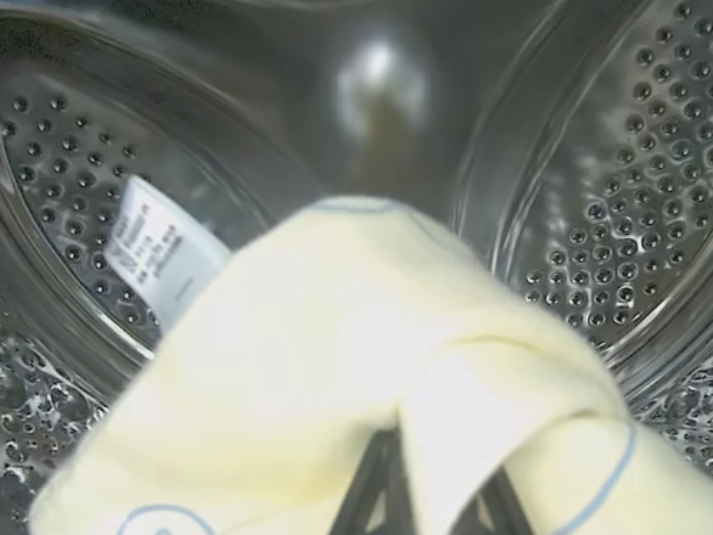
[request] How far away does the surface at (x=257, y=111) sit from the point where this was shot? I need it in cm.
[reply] approximately 41.5 cm
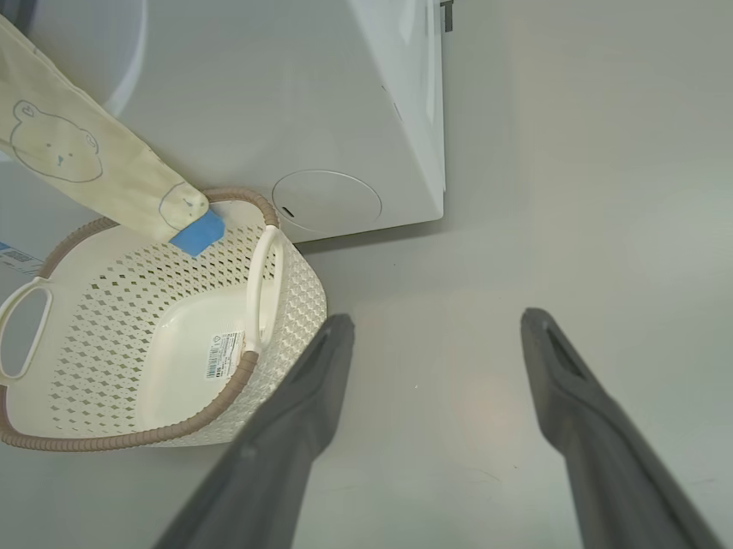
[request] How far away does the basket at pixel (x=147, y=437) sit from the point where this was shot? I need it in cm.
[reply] approximately 34.1 cm
